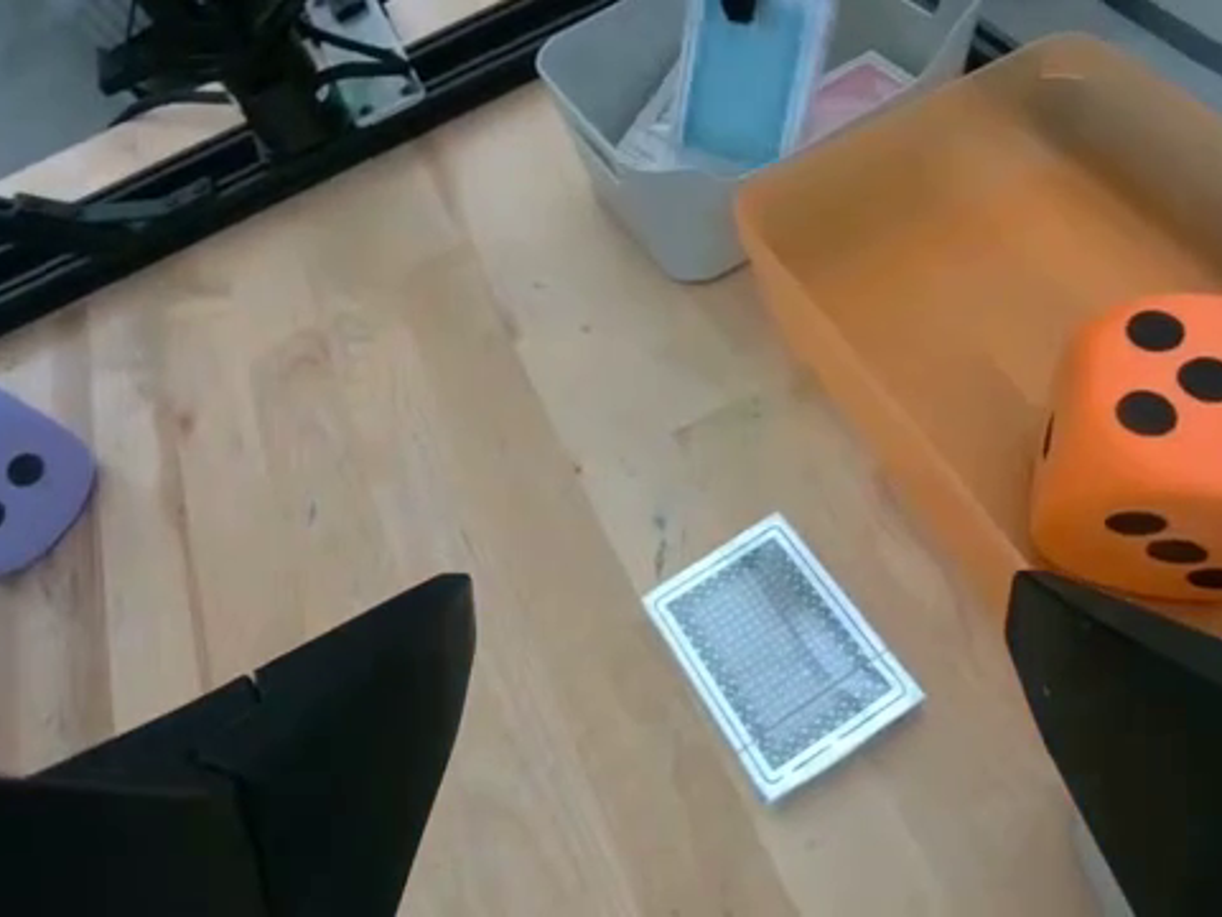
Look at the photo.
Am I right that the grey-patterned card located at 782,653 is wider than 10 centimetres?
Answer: nope
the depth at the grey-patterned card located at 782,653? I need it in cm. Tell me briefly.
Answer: 30 centimetres, roughly.
